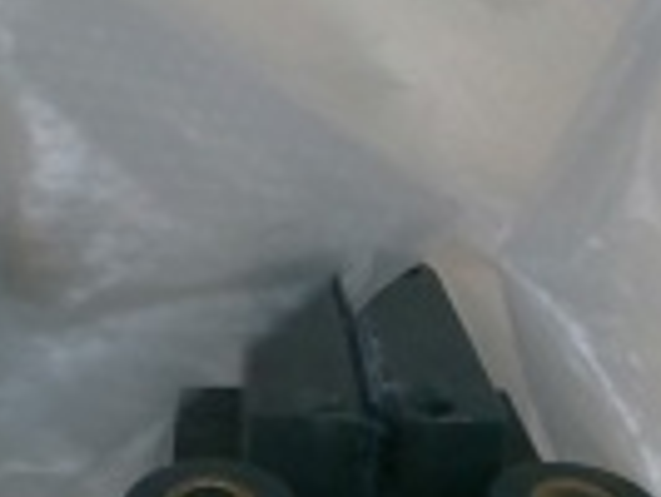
The depth of the point at (161, 146) is 0.118 m.
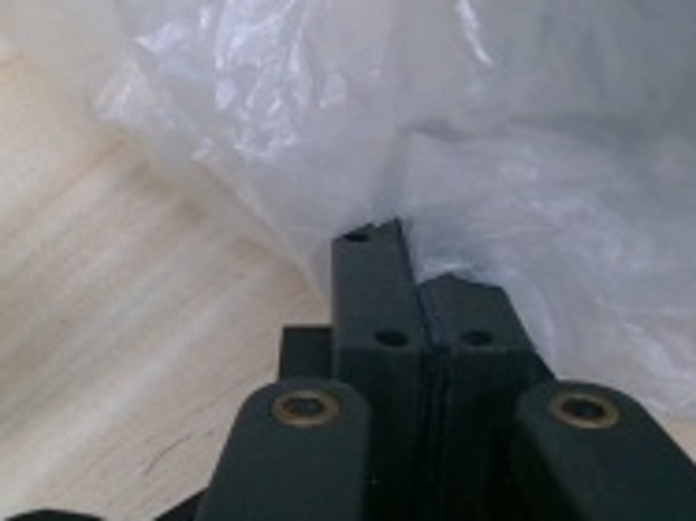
The depth of the point at (422, 195) is 0.115 m.
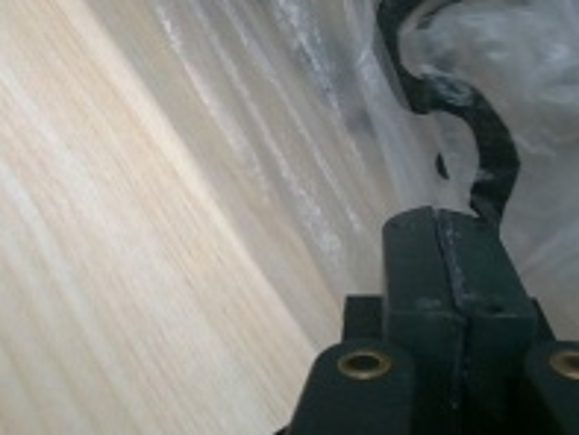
The depth of the point at (389, 398) is 0.067 m.
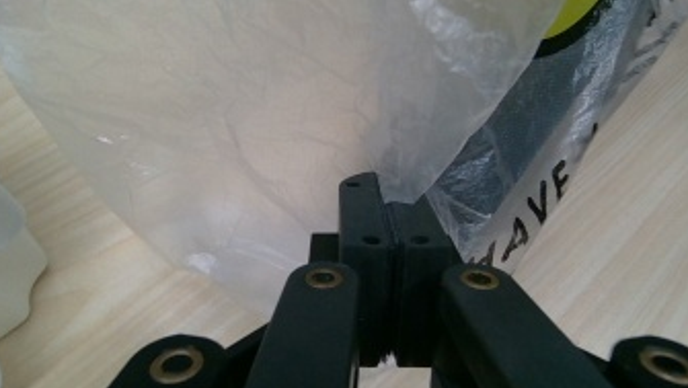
The depth of the point at (35, 288) is 0.173 m.
